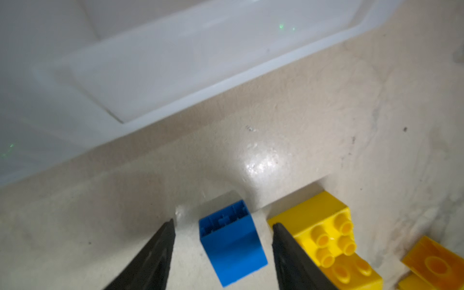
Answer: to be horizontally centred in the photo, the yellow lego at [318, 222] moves left.
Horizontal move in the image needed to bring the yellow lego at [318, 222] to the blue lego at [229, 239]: left.
